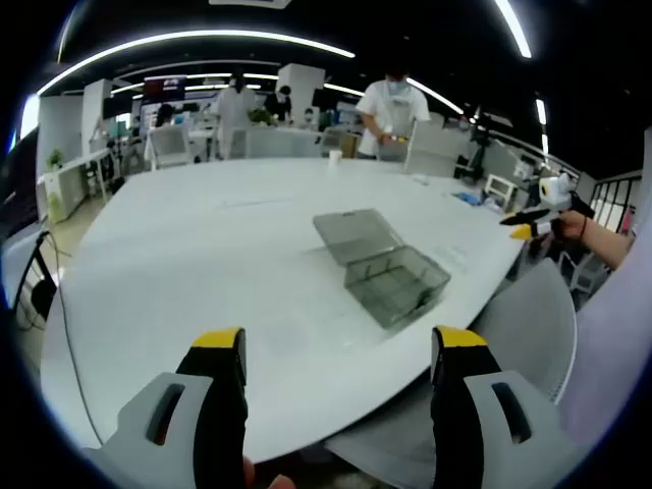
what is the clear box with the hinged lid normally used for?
storing small items

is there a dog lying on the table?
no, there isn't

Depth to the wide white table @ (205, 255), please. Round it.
14 inches.

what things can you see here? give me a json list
["white table", "clear plastic box with open lid", "gripper jaws with yellow tips", "chairs", "people", "ceiling lights", "white cup", "green plants"]

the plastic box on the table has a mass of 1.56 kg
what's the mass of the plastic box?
1.56 kg

